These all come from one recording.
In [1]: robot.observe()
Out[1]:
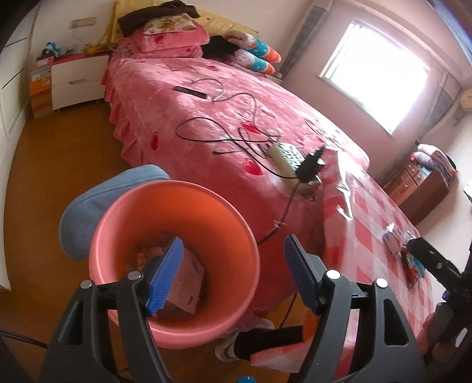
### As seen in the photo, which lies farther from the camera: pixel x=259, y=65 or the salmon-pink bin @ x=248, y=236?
Pixel x=259, y=65 is further away.

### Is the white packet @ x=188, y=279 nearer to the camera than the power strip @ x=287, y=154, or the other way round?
The white packet, it seems.

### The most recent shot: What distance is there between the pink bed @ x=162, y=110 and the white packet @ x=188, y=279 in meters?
Around 0.484 metres, point to point.

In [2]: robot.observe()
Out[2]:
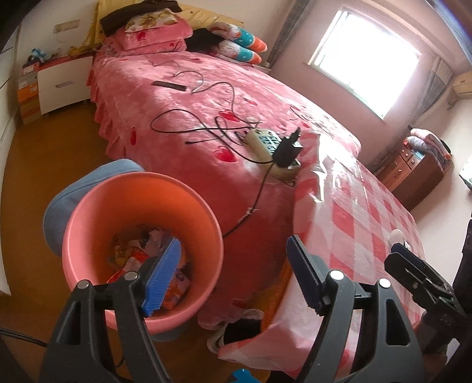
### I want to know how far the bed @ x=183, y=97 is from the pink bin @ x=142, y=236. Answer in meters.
Somewhere around 0.475 metres.

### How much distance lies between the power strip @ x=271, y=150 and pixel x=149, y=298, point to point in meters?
About 0.433 metres apart.

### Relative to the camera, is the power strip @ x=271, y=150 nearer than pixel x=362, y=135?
Yes

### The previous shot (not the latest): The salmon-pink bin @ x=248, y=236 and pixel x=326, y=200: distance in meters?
Close to 0.152 metres.

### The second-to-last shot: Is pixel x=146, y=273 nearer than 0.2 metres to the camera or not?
Yes

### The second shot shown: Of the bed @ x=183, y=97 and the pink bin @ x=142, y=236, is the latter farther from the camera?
No

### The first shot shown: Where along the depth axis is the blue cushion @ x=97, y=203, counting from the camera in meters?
The blue cushion @ x=97, y=203 sits about 0.220 metres away.

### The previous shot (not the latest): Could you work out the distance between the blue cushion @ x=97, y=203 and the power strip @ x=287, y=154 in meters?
Straight line: 0.462 metres.

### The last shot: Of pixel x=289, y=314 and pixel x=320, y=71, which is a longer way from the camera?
Pixel x=320, y=71 is further.

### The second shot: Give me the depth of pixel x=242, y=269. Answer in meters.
0.309 metres or so.

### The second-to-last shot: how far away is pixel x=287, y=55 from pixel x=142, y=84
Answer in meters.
Best guess: 2.751 metres.

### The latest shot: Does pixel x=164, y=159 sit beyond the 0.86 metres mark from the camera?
No

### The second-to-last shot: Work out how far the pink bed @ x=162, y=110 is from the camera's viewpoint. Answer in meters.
The camera is 0.496 metres from the pink bed @ x=162, y=110.

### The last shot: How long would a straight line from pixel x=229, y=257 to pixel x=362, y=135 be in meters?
About 2.714 metres, straight-line.

